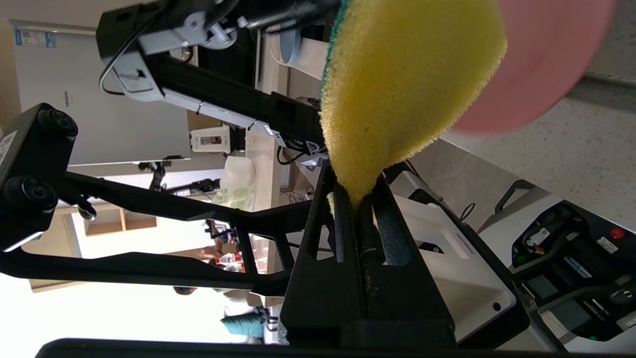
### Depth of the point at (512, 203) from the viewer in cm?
107 centimetres

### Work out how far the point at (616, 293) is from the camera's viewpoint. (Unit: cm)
85 centimetres

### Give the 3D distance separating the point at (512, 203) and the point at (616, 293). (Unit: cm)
35 centimetres

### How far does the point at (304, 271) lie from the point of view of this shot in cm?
8 centimetres

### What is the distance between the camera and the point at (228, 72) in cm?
146 centimetres

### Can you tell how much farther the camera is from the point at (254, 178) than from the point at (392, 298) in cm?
173 centimetres

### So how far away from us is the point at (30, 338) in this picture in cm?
326 centimetres

